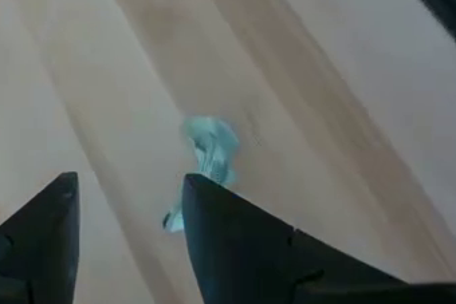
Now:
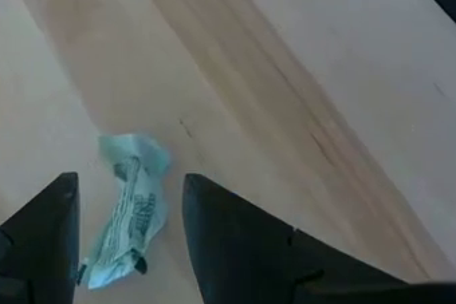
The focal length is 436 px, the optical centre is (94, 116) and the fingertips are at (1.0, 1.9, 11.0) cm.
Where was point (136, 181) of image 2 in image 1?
[214, 151]
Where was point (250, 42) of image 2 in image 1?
[299, 53]
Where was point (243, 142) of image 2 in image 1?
[294, 131]
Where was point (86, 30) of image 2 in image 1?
[171, 36]
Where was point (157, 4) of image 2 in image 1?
[227, 19]
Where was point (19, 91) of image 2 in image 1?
[119, 80]
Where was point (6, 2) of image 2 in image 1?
[108, 11]
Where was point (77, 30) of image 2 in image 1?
[164, 36]
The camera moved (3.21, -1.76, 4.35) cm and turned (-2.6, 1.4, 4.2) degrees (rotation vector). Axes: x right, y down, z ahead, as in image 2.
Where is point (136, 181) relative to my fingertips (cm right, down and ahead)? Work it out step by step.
Match in image 1: (214, 151)
Lens distortion: small
Without the rotation = (214, 151) rotated by (2.6, -1.4, -4.2) degrees = (204, 123)
Parallax in x = 204 - 136 = 68 px
Pixels from centre = 204 - 94 = 110 px
Depth = (focal length * move right - pixels from centre * move ahead) / parallax = (436 * 3.21 - 110 * 4.35) / 68 = (1399.56 - 478.5) / 68 = 921.06 / 68 = 13.5 cm
Right of the camera = (x - centre x) * depth / focal length = (136 - 94) * 13.5 / 436 = 1.3 cm
Down from the camera = (y - centre y) * depth / focal length = (181 - 116) * 13.5 / 436 = 2.0 cm
Offset = (right, down, depth) - fingertips = (1.3, 2.0, 13.5) - (1.0, 1.9, 11.0) = (0.3, 0.1, 2.5) cm
Would closing now pinch that exact spot? no
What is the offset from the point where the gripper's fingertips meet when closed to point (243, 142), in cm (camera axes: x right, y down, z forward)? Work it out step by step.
Match in image 1: (294, 131)
Lens distortion: small
Without the rotation = (294, 131) rotated by (2.6, -1.4, -4.2) degrees = (281, 97)
Parallax in y = 97 - 142 = -45 px
Pixels from centre = 97 - 116 = -19 px
Depth = (focal length * move down - pixels from centre * move ahead) / parallax = (436 * (-1.76) - (-19) * 4.35) / (-45) = (-767.36 - (-82.65)) / (-45) = -684.71 / (-45) = 15.2 cm
Right of the camera = (x - centre x) * depth / focal length = (243 - 94) * 15.2 / 436 = 5.2 cm
Down from the camera = (y - centre y) * depth / focal length = (142 - 116) * 15.2 / 436 = 0.9 cm
Offset = (right, down, depth) - fingertips = (5.2, 0.9, 15.2) - (1.0, 1.9, 11.0) = (4.2, -1.0, 4.2) cm
Would closing now pinch that exact spot? no
